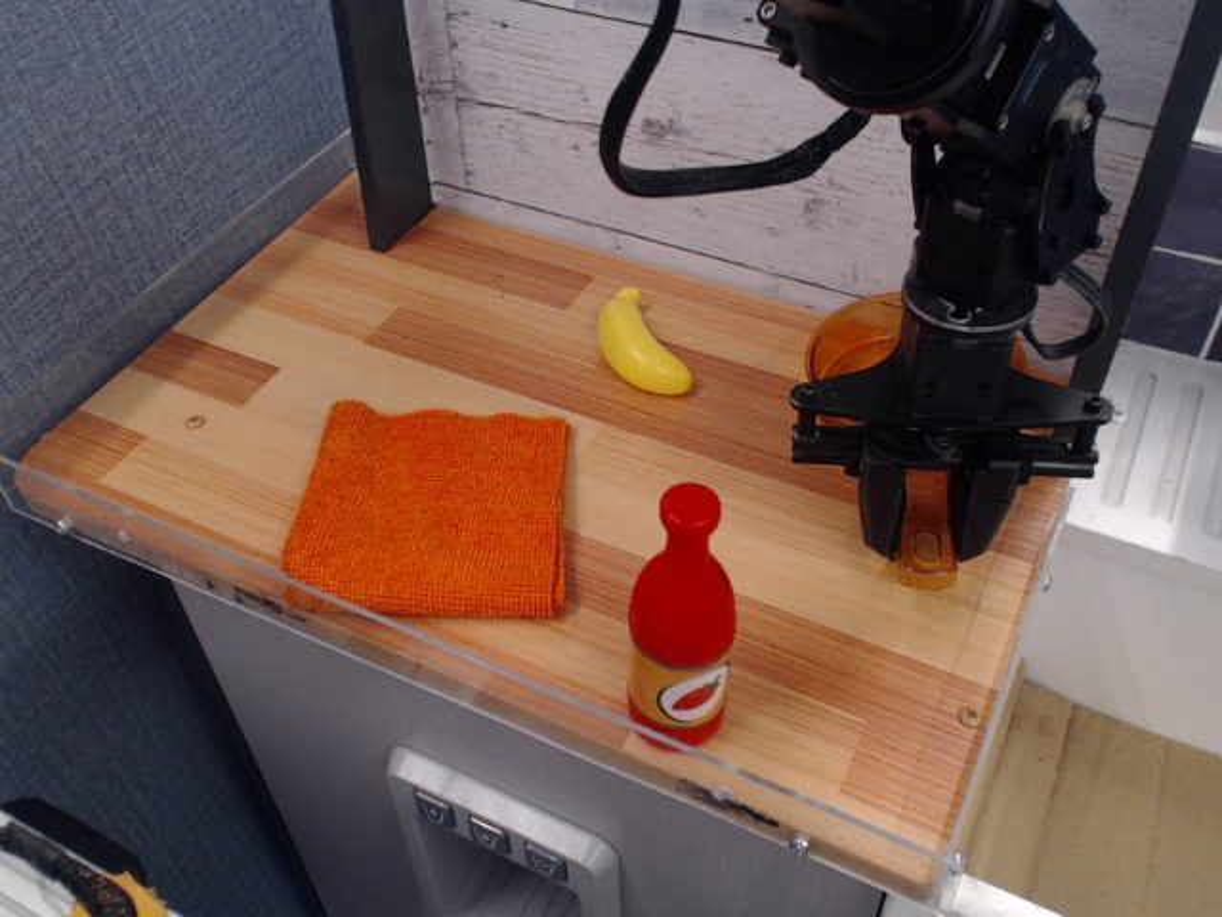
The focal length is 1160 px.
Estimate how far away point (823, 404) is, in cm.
39.1
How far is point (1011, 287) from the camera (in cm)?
34.5
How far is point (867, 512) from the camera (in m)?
0.410
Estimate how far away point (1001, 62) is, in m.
0.283
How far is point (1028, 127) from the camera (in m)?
0.296
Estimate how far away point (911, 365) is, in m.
0.379
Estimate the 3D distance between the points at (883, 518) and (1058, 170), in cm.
14.3
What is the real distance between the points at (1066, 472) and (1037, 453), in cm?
1.3
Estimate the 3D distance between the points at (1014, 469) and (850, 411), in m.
0.058
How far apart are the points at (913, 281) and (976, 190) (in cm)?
3.6
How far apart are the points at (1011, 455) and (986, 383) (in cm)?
3.4
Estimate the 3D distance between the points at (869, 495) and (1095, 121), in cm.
14.4
